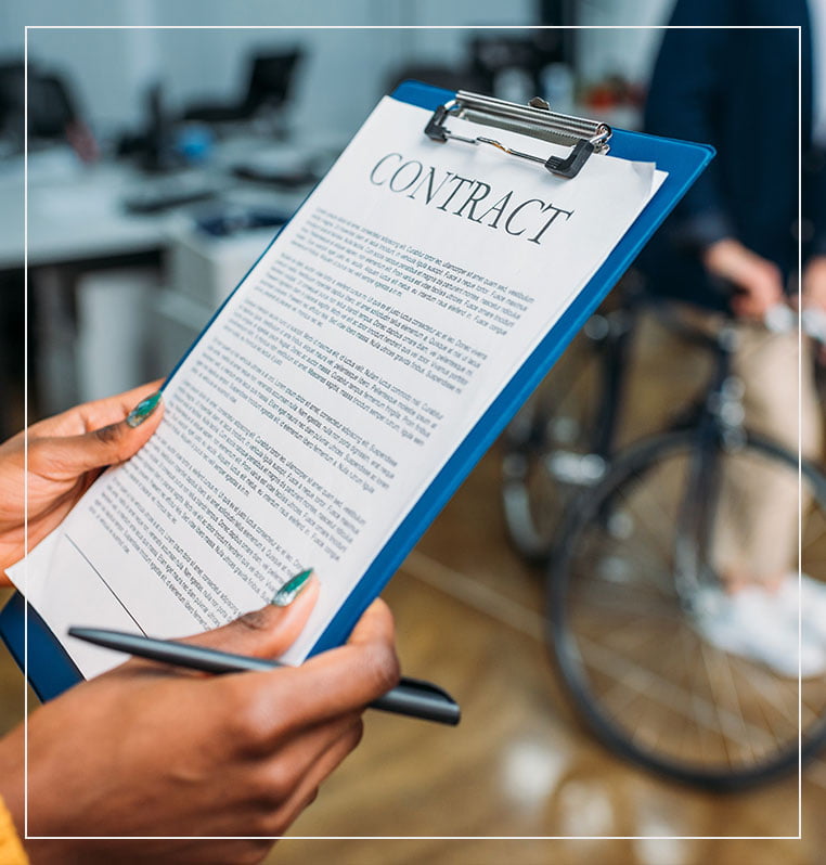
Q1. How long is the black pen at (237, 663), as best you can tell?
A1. Around 14.3 centimetres

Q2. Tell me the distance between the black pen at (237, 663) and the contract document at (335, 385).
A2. Around 11.8 centimetres

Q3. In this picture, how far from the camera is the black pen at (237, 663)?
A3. Around 50.8 centimetres

